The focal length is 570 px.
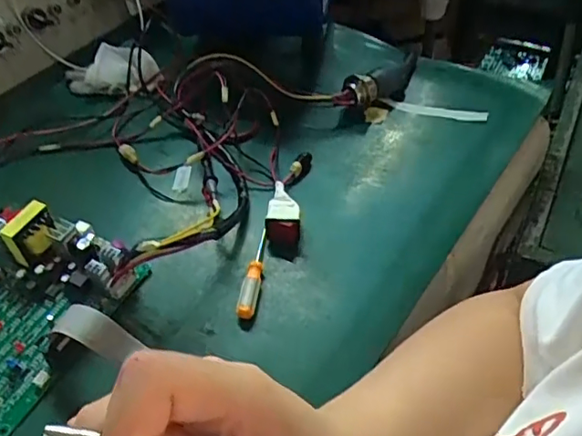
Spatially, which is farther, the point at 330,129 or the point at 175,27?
the point at 175,27

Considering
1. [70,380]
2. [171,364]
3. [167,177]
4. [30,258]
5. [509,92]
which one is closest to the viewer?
[171,364]

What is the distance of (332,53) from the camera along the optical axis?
0.73m

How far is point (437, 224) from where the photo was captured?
571 millimetres

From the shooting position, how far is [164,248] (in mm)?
455

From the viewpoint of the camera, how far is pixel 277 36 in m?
0.69

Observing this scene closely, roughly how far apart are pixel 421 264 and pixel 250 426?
0.38 m

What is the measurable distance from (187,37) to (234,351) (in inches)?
16.00

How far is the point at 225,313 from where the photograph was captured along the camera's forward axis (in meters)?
0.47

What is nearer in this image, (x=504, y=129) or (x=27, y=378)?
(x=27, y=378)

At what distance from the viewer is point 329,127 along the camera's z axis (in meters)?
0.61

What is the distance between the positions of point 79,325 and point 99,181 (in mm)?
234

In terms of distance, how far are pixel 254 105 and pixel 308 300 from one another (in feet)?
0.76

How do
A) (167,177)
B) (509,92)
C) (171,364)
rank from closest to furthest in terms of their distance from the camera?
(171,364) < (167,177) < (509,92)

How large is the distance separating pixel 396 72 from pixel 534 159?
0.18m

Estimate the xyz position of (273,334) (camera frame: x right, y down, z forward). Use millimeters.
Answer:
(-15, 96, 469)

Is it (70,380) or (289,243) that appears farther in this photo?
(289,243)

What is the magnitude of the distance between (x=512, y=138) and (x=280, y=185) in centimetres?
27.6

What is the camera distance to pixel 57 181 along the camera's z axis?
60.4 cm

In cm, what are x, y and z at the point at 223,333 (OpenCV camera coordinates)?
(-5.6, 9.4, 46.4)

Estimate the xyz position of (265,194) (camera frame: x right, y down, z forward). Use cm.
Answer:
(-2.5, -2.3, 55.9)

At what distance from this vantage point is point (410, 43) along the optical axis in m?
1.32

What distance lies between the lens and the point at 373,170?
577mm
